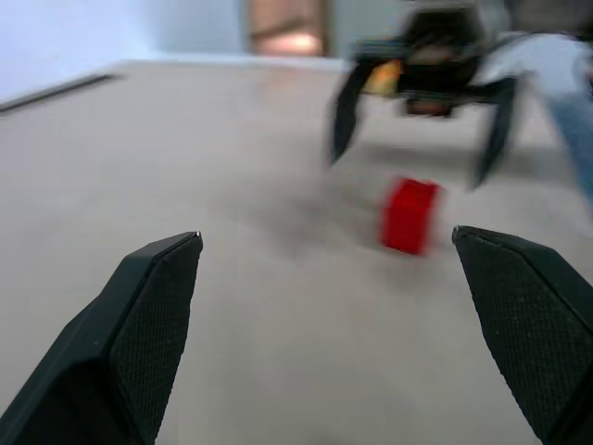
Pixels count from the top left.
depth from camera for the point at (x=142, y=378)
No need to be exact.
The camera is separated from the point at (x=142, y=378) by 0.06m.
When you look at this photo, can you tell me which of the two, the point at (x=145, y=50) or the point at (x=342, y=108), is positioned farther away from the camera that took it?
Measured from the camera, the farther of the point at (x=145, y=50) and the point at (x=342, y=108) is the point at (x=145, y=50).
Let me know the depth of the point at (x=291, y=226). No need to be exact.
By my estimate, the point at (x=291, y=226) is 0.26m from the camera.
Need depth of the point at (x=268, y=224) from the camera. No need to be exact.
Seen from the camera, the point at (x=268, y=224) lies at a depth of 0.27m.
